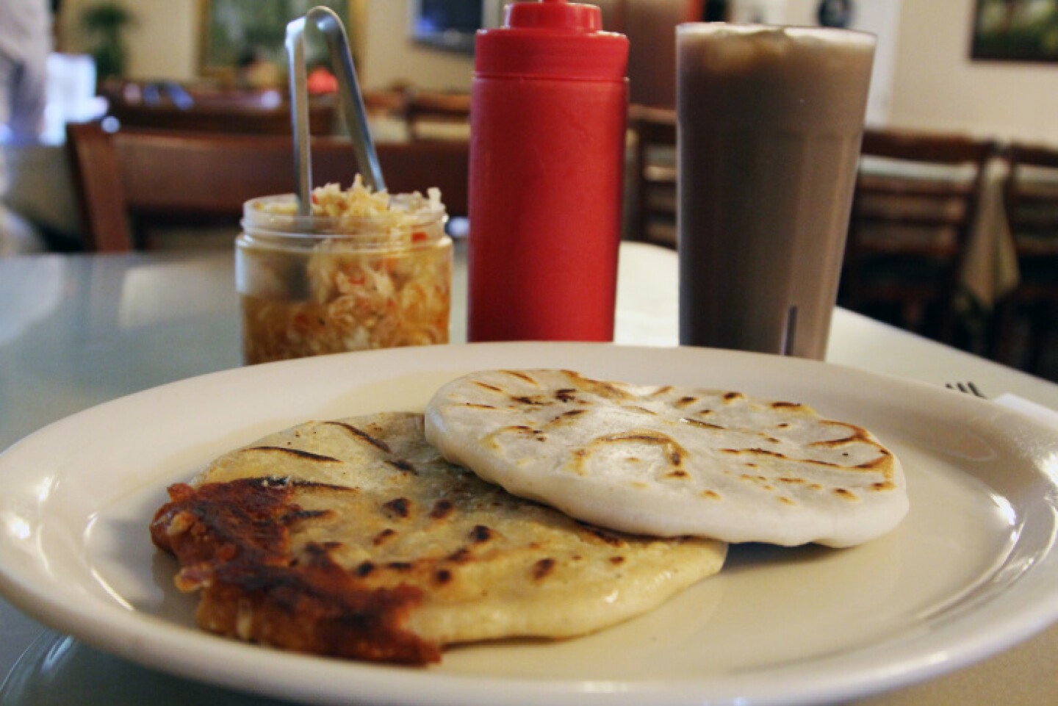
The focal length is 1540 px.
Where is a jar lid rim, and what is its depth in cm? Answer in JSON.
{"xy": [334, 223], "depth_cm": 66.2}
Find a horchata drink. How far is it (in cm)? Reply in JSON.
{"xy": [766, 179], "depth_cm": 70.3}
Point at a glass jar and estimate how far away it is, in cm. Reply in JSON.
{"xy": [341, 278], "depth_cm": 66.2}
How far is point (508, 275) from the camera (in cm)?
70.7
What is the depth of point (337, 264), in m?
0.661
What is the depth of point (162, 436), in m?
0.559
